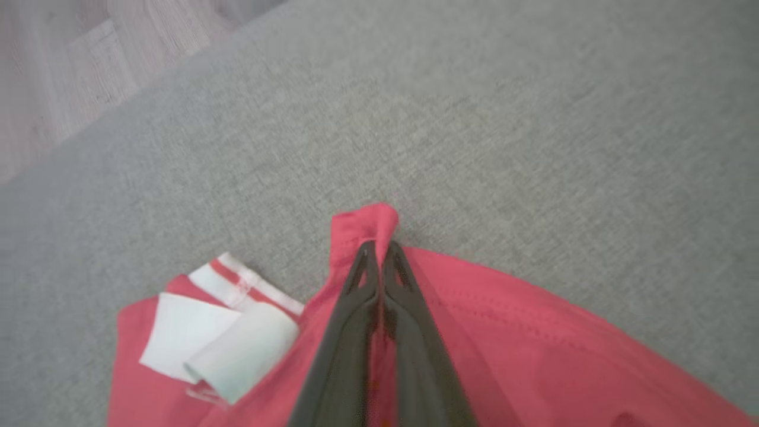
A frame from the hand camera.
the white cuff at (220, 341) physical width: 2 cm
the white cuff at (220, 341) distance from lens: 10 cm
